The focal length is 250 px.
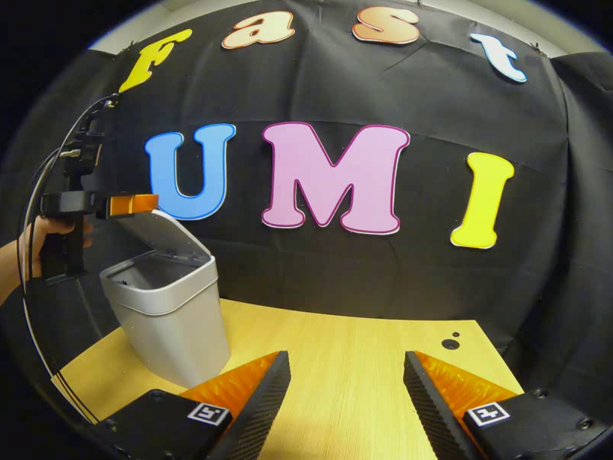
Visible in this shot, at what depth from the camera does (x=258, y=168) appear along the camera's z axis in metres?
0.59

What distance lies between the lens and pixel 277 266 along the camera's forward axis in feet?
2.26

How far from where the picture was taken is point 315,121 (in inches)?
20.86

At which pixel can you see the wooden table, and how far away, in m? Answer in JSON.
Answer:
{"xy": [350, 337], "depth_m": 0.617}

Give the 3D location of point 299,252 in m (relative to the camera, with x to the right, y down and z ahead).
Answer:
(-0.020, 0.068, 0.657)

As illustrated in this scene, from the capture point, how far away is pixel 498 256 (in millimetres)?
543

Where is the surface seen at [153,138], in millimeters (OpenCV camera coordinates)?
(-485, -333, 602)

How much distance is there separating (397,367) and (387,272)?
0.29m

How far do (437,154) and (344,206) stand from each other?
0.892 ft

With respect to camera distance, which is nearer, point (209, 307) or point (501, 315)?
point (209, 307)

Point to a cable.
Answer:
(32, 200)

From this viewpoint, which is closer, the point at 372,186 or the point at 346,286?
the point at 372,186

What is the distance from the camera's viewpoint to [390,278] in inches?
25.06

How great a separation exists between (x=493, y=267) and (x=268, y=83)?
33.55 inches

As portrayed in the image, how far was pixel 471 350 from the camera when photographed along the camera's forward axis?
1.640 ft

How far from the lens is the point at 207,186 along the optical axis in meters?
0.62

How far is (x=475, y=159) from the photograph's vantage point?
0.48m

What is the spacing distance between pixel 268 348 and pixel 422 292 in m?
0.47

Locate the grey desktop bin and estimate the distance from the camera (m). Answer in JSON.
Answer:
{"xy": [168, 329], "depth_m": 0.338}
